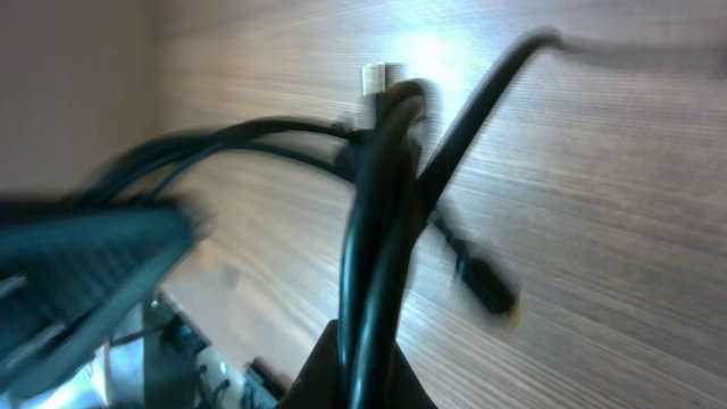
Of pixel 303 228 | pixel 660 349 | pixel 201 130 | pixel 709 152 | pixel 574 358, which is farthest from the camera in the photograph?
pixel 201 130

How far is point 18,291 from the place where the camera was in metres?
0.12

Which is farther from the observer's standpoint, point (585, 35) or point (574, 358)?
point (574, 358)

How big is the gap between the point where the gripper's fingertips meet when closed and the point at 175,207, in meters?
0.09

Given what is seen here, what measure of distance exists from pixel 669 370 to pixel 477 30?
25.6 cm

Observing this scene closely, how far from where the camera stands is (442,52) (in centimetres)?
29.6

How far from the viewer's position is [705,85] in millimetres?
195

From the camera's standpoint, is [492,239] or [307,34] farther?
[307,34]

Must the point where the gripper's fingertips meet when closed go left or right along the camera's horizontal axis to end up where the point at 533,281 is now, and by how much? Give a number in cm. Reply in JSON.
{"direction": "right", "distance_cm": 12.6}

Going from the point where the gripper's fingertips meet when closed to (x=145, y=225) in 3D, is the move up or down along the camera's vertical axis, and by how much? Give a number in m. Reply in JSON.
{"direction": "up", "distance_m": 0.027}

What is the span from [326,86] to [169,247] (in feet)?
0.96

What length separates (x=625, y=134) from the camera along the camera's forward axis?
221 millimetres

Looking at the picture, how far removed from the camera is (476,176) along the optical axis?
0.944 ft

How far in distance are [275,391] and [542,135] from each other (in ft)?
1.51

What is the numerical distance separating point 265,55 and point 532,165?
1.137 feet

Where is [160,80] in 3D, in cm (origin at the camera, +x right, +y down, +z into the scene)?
(-37.3, -23.2, 68.6)

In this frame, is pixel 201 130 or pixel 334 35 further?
pixel 201 130

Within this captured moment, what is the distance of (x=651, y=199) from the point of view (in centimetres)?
21.6

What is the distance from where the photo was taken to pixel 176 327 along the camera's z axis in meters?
2.06

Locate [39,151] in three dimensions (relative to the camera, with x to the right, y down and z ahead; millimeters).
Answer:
(-541, -88, 615)

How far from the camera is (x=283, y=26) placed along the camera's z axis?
0.43 m

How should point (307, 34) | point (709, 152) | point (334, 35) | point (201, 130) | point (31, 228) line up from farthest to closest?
point (201, 130)
point (307, 34)
point (334, 35)
point (709, 152)
point (31, 228)

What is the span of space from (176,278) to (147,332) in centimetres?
192.4

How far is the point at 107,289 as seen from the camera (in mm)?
129

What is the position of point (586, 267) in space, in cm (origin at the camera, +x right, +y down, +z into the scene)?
(15.0, 4.2, 24.2)

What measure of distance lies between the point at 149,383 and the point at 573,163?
9.759 ft

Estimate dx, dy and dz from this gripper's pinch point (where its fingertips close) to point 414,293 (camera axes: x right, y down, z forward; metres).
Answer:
(0.050, 0.048, 0.246)
